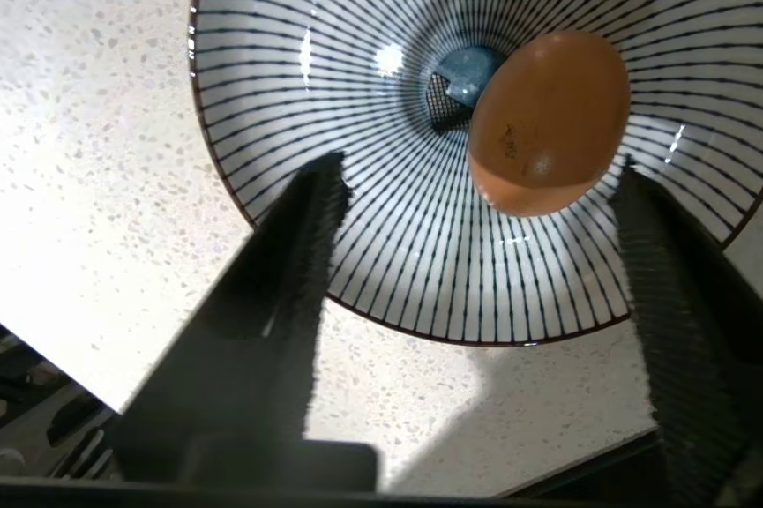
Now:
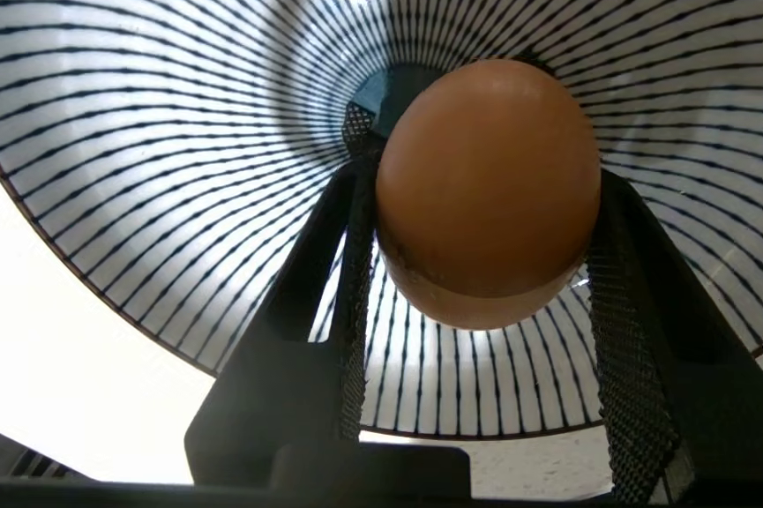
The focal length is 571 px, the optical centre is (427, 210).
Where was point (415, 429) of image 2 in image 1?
[462, 338]
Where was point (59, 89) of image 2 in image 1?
[240, 57]
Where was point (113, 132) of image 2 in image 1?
[268, 91]
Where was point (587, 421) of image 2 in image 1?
[598, 324]
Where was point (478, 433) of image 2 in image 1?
[512, 340]
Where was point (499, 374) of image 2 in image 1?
[529, 296]
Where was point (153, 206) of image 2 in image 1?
[284, 149]
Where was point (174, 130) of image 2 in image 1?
[308, 93]
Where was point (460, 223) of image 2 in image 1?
[515, 129]
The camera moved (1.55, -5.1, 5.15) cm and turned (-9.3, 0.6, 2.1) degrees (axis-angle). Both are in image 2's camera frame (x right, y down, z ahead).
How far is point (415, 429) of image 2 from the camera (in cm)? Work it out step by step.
Same point in image 1: (462, 338)
Lens distortion: small
Corrected for the turn = (462, 338) rotated by (9.3, -0.6, -2.1) degrees = (458, 242)
Disparity in y = 242 − 429 = -187 px
Pixels from centre = 242 − 210 = 32 px
Depth = (focal length × move down − pixels from centre × move ahead) ÷ disparity = (571 × (-5.1) − 32 × 5.15) ÷ (-187) = (-2912.1 − 164.8) ÷ (-187) = -3076.9 ÷ (-187) = 16.5 cm
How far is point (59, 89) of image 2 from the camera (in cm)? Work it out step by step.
Same point in image 1: (240, 57)
Lens distortion: small
Corrected for the turn = (240, 57) rotated by (9.3, -0.6, -2.1) degrees = (215, -41)
Disparity in x = 215 − 59 = 156 px
Pixels from centre = 215 − 427 = -212 px
Depth = (focal length × move right − pixels from centre × move ahead) ÷ disparity = (571 × 1.55 − (-212) × 5.15) ÷ 156 = (885.05 − (-1091.8)) ÷ 156 = 1976.85 ÷ 156 = 12.7 cm
